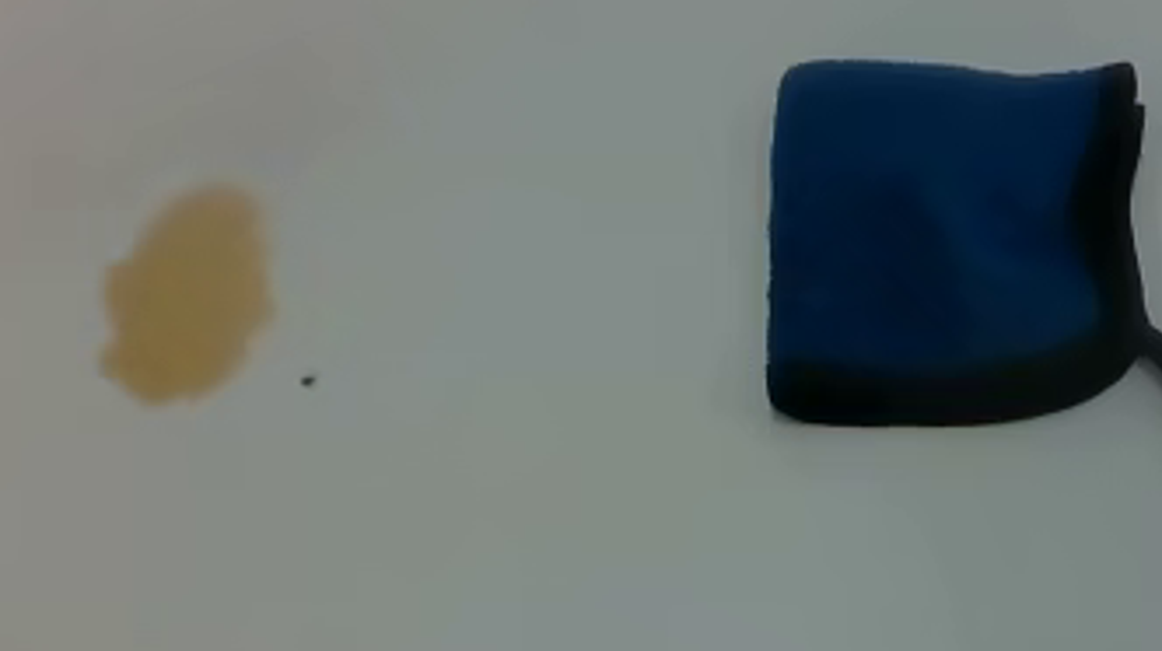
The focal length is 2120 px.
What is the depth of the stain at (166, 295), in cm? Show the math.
Actual size ~ 4.8 cm
Edges: (106, 295), (271, 295)
Size in pixels = 271 - 106 = 165 px
Distance = focal length * actual size / size in pixels = 2120 * 4.8 / 165 = 61.7 cm
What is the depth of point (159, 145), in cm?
64.9
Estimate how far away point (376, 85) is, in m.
0.658
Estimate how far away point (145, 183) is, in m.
0.641
